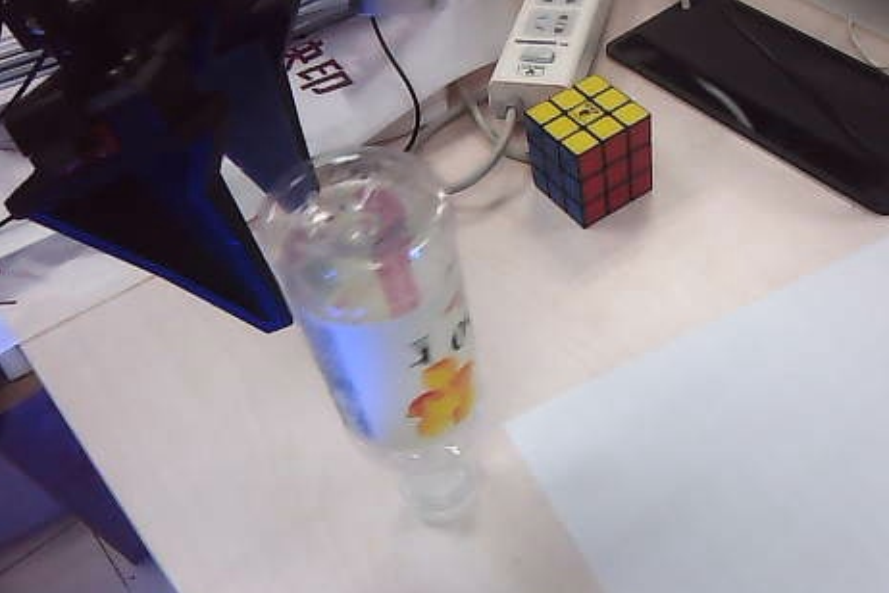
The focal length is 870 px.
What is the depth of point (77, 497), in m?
1.160
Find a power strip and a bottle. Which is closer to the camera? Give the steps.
Power strip: at (555, 25), depth ~ 62.5 cm
Bottle: at (387, 341), depth ~ 31.4 cm
Depths: 31.4 < 62.5
Answer: bottle
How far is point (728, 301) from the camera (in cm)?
52.2
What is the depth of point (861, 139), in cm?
57.4
